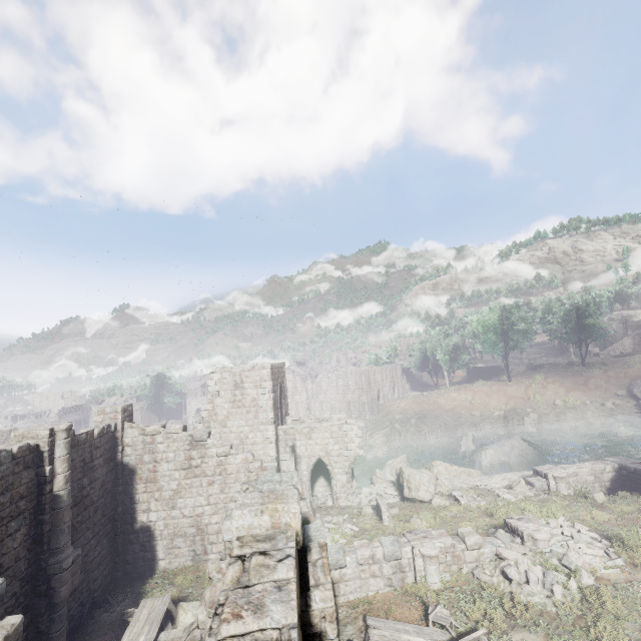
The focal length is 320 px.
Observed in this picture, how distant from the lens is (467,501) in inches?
718

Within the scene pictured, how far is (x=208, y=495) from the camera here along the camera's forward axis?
16.9 meters

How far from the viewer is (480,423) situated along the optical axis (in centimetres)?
4297

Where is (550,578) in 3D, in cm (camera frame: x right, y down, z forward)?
(816, 916, 1138)

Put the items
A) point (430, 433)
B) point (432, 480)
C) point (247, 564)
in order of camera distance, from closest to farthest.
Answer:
point (247, 564)
point (432, 480)
point (430, 433)

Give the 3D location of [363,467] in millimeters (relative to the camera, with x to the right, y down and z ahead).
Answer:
(4860, 16753, 36594)

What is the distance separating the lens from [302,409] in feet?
177

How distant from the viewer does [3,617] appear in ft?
27.2

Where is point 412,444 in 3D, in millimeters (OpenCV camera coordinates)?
(11598, 15655, 40562)

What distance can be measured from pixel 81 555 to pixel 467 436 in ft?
123

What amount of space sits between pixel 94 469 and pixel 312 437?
12.8 meters

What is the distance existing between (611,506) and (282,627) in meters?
20.9

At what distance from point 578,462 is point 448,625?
2922 cm

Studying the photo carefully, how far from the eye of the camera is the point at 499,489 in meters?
19.2

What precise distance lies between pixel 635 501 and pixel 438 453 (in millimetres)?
21754

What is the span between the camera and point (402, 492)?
21.4 m

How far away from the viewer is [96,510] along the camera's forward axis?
14.9 meters

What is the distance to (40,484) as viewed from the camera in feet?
38.5

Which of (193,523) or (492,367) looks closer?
(193,523)

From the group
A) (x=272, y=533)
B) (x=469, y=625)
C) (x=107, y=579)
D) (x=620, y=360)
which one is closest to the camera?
(x=272, y=533)

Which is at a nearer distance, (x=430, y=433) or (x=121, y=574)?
(x=121, y=574)

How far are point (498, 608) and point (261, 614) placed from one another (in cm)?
1331

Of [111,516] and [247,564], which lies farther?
[111,516]
